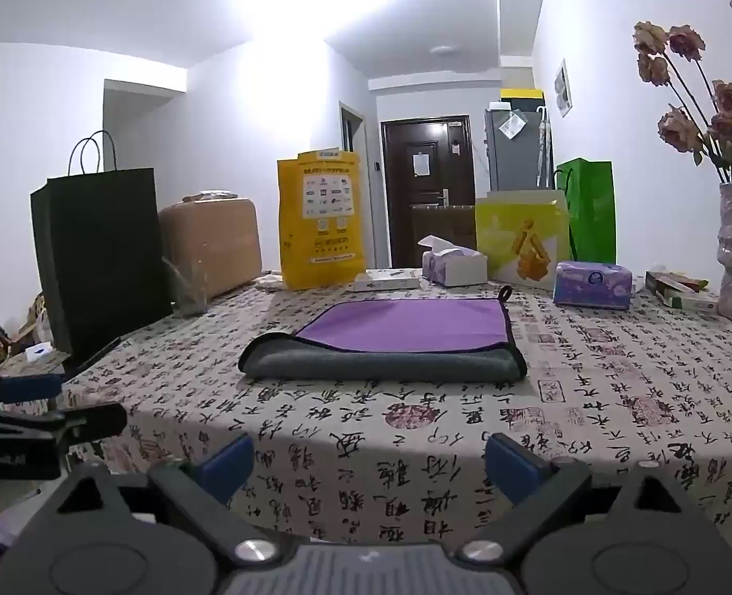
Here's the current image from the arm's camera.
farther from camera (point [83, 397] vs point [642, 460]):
Point [83, 397]
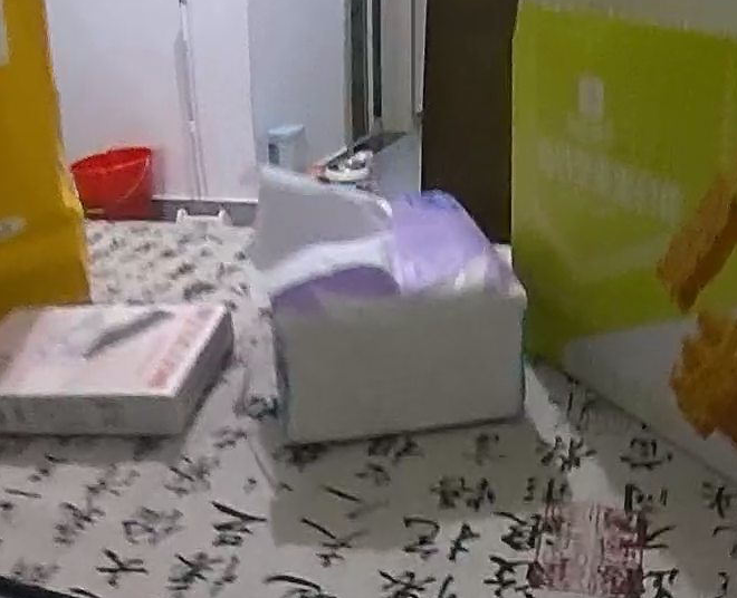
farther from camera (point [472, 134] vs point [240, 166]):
Point [240, 166]
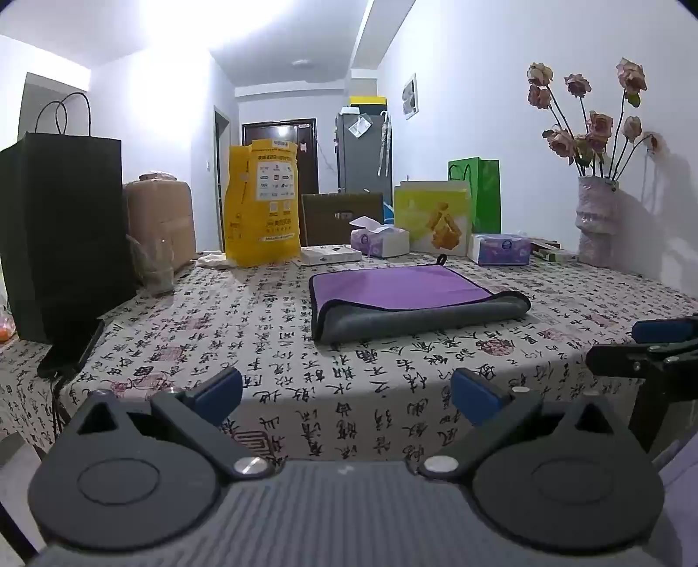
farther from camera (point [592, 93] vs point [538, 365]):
Point [592, 93]
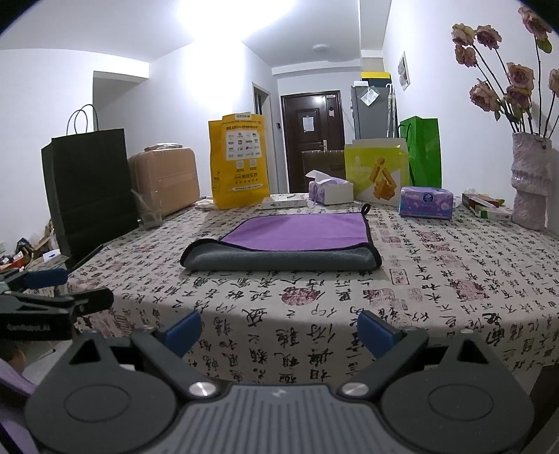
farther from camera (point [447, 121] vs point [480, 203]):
Point [447, 121]
